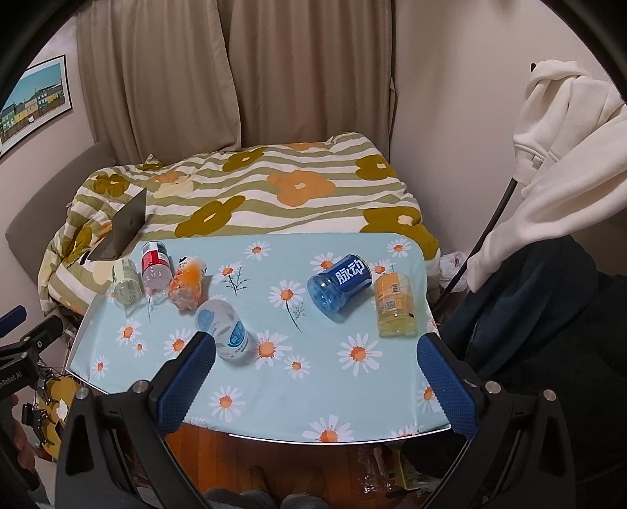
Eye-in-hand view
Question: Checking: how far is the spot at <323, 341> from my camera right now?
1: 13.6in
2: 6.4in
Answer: 1

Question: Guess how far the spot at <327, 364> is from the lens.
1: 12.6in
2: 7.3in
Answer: 1

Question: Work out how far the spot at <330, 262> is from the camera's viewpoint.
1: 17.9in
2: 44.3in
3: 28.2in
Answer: 1

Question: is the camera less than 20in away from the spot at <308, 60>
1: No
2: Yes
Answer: 1

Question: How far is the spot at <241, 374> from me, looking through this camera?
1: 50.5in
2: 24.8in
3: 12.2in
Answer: 3

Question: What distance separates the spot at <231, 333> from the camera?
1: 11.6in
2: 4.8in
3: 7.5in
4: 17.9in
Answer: 1

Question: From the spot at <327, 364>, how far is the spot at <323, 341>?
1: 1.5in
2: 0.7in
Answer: 1

